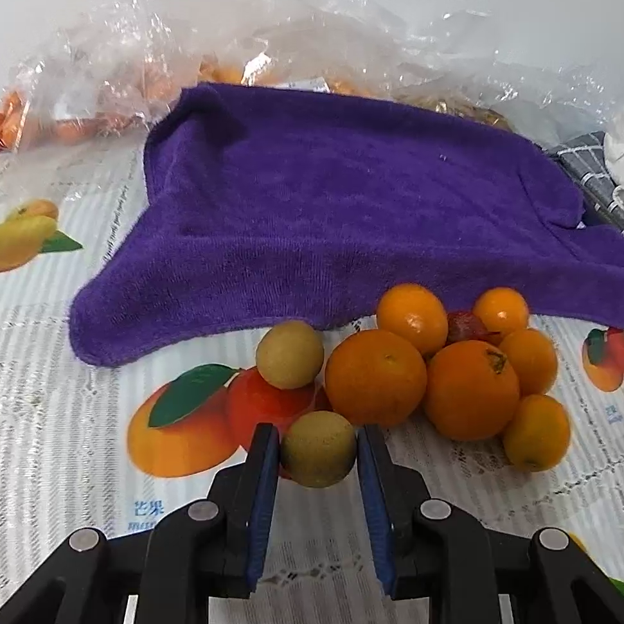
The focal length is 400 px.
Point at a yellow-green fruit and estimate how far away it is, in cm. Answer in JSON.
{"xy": [290, 346], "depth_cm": 15.1}
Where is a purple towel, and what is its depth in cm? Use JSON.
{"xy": [356, 211], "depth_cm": 23.8}
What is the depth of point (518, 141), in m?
0.335
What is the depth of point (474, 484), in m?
0.150
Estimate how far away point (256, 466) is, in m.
0.092
